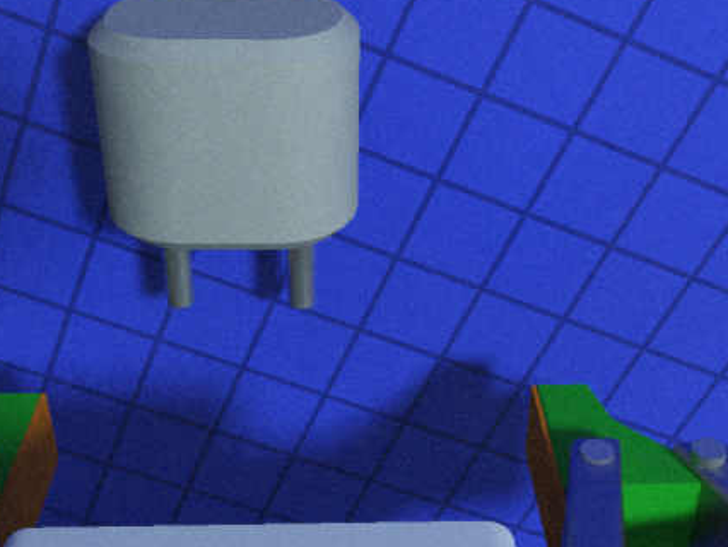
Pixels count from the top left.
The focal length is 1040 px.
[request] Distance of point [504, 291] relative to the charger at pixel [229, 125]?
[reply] 0.065 meters.
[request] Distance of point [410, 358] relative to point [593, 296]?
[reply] 0.034 meters.
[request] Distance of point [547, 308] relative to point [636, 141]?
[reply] 0.033 meters.
